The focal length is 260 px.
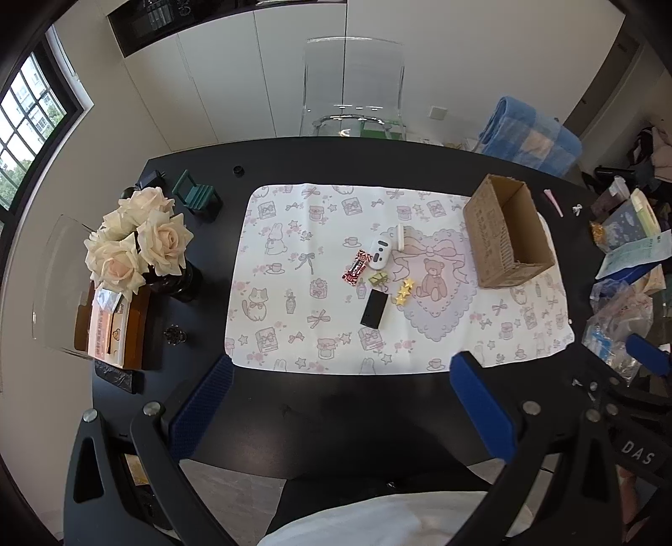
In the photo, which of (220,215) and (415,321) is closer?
(415,321)

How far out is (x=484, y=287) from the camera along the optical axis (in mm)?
469

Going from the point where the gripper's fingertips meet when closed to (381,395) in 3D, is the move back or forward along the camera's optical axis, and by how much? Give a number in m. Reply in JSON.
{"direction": "forward", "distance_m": 0.281}

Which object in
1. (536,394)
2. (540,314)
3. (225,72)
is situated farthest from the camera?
(225,72)

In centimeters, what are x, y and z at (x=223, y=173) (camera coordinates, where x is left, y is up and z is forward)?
(29.6, 26.3, 56.5)

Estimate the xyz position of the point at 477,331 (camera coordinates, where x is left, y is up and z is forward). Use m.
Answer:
(-0.266, -0.104, 0.451)

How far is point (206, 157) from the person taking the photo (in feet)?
1.93

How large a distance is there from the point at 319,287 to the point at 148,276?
300 mm

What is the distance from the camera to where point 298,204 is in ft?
1.75

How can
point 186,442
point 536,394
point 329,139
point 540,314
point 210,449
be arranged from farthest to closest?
point 329,139, point 540,314, point 536,394, point 210,449, point 186,442

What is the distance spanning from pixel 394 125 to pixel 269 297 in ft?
3.33

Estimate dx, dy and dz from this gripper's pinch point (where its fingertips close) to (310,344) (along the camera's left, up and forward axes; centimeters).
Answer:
(5.4, -8.0, 30.9)

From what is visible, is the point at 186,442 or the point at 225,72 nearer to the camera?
the point at 186,442

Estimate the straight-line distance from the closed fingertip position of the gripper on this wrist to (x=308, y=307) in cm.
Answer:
33.6

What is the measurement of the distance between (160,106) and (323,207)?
151.4 cm

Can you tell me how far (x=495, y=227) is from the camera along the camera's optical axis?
407 mm

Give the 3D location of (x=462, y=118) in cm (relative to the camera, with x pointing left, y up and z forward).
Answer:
(-72.2, 95.0, 120.8)

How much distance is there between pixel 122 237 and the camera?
27.7cm

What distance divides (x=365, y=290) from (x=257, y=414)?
0.30 m

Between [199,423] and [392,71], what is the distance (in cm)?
142.8

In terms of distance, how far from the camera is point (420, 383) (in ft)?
1.38

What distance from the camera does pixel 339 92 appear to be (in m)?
1.13

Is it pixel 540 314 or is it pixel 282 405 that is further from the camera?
pixel 540 314

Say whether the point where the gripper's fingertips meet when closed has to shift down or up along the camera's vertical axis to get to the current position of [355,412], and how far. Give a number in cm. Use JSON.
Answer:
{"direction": "down", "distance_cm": 19.6}

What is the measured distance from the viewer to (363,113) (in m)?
1.05

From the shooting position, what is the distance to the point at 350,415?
0.40 meters

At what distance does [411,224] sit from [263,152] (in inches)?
16.09
